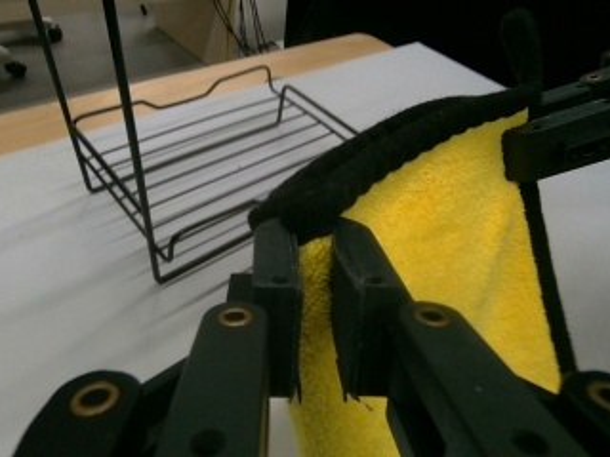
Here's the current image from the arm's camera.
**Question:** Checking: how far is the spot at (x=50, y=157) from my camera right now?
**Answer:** 32.8 cm from the camera.

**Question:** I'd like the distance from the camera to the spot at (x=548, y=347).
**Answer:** Roughly 19.1 cm.

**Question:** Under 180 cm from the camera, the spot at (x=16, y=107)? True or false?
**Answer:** true

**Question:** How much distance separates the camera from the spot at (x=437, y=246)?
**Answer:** About 15.8 cm.

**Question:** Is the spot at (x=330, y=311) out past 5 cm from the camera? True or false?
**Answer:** true

